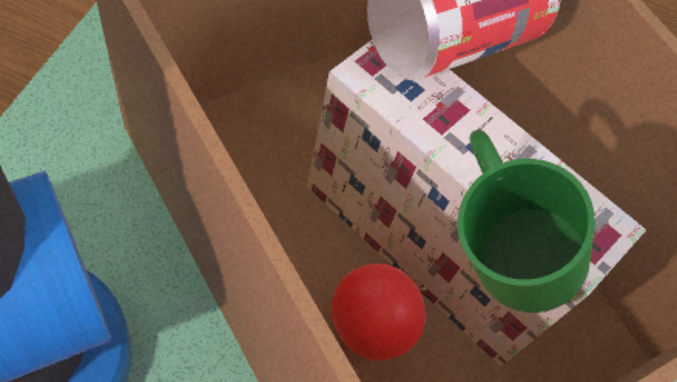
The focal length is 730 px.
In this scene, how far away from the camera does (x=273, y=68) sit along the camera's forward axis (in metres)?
0.68

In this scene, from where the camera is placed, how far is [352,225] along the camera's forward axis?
0.62 meters

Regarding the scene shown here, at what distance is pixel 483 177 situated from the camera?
38.5cm

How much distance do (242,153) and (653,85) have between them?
33.0cm

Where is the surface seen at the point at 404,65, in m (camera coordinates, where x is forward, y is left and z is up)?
(0.486, -0.043, 0.082)

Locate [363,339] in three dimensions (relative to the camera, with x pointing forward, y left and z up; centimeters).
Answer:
(52.3, -1.8, -10.7)

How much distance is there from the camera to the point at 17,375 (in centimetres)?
40.6

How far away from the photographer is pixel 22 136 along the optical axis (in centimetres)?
62.9

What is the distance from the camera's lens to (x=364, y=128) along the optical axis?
51.4cm

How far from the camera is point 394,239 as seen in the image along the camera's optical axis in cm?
58.2

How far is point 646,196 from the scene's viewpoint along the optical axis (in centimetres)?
53.8
